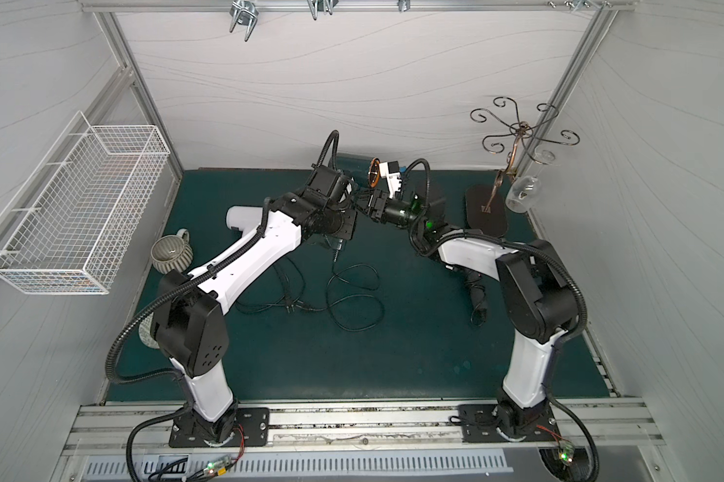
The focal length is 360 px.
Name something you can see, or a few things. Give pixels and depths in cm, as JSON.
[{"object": "green dryer black cord", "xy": [328, 294], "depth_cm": 94.6}, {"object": "metal hook bracket", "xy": [245, 9], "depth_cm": 80.3}, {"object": "aluminium top rail", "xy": [88, 2], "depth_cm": 79.1}, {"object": "striped ceramic mug", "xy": [170, 254], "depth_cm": 101.9}, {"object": "small metal clamp", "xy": [403, 1], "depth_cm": 79.8}, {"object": "white vent strip", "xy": [148, 466], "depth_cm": 71.2}]
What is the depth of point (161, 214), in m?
1.166
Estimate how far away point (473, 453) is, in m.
0.727
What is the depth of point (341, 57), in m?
0.952
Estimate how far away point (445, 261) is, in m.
0.714
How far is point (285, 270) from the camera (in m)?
1.002
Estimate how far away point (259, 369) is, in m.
0.831
